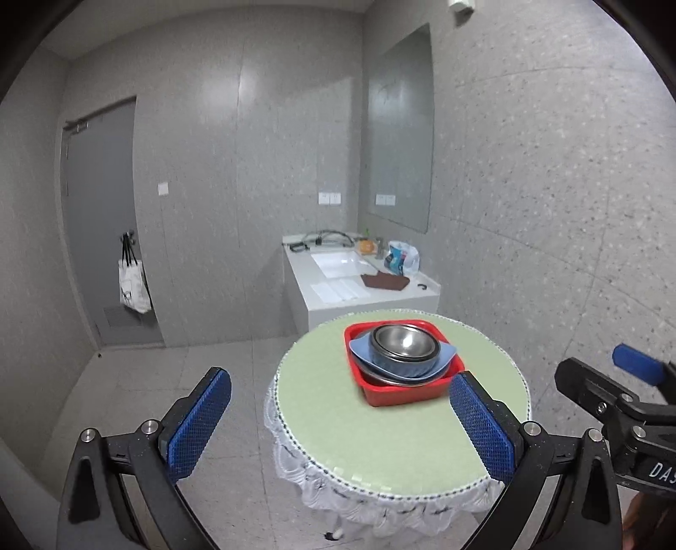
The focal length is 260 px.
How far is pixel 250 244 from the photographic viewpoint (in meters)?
1.67

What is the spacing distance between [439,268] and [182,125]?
70.38 inches

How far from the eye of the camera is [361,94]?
1.30m

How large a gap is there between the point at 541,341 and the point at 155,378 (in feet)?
7.45

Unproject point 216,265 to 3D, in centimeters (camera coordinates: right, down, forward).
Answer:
(-89.3, -23.9, 164.2)

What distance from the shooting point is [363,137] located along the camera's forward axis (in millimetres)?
1384

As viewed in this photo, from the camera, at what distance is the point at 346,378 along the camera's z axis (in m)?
0.54

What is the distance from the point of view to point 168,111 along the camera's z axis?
3.589ft

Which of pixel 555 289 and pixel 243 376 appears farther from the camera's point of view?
pixel 243 376

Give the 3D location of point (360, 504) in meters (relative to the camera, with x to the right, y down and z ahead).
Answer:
(0.022, 0.300, 0.298)

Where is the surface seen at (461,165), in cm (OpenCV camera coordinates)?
(40.6, -47.1, 76.0)

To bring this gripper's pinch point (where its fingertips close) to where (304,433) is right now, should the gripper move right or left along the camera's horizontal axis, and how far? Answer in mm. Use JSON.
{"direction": "left", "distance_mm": 70}

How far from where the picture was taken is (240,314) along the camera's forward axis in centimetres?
183.3

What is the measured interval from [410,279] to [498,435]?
1126 mm

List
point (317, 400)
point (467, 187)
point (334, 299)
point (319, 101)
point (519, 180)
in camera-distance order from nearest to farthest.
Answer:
point (317, 400) < point (519, 180) < point (467, 187) < point (334, 299) < point (319, 101)

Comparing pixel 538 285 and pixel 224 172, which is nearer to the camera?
pixel 538 285

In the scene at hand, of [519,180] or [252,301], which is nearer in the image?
[519,180]

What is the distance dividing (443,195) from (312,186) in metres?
1.03

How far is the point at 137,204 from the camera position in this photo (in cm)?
127.8

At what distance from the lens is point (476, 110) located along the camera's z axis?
0.61 m

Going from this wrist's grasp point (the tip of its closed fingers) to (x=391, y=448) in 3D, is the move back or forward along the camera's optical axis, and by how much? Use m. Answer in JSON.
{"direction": "forward", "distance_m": 0.250}

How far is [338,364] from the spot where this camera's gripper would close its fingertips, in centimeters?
46.3

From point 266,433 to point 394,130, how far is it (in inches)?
69.08

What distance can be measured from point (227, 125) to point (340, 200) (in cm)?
96.1

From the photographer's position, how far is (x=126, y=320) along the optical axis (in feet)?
5.15

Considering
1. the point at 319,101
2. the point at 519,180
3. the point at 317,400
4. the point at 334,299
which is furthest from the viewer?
the point at 319,101

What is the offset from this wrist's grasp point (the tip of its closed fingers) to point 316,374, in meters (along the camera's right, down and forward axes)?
(-0.061, 0.124, 0.411)
